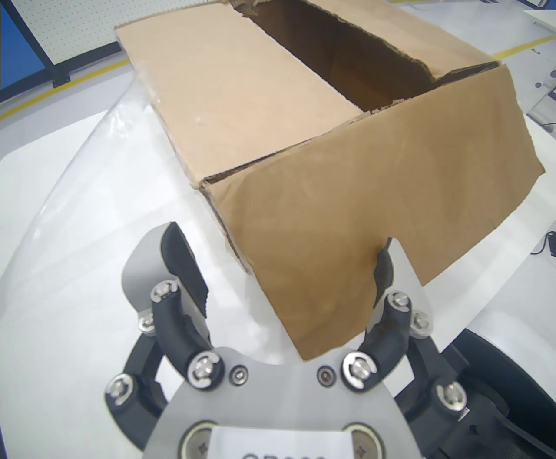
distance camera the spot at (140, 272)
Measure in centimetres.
7.6 centimetres.
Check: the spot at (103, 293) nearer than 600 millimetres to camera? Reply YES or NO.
YES
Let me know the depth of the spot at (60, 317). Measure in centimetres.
About 21.5 centimetres from the camera.
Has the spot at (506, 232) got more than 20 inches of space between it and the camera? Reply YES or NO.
NO
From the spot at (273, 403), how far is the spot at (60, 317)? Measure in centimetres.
It's about 30.2 centimetres.
